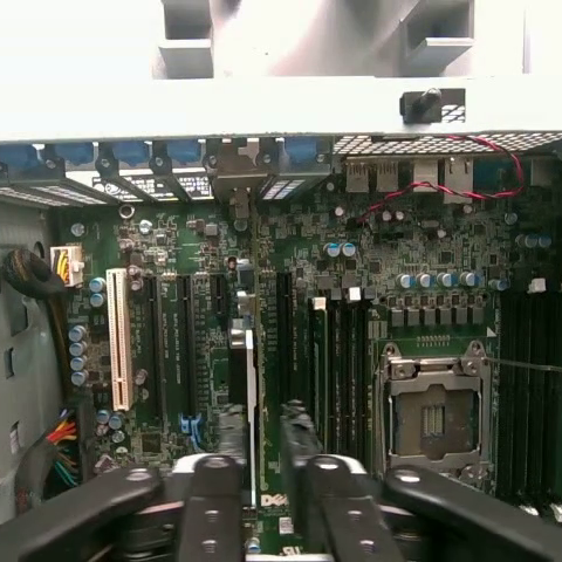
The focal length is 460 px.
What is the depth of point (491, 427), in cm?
29.9
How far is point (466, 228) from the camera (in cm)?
28.8
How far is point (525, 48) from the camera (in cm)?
30.1
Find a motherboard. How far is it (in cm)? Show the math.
Pixel: (199, 351)
Edge pixels: (92, 396), (557, 314)
Apparent size = √((557 - 92)² + (396 - 314)²) = 472 px
Physical size ≈ 29.9 cm
Depth = focal length × physical size / apparent size = 460 × 29.9 / 472 = 29.1 cm
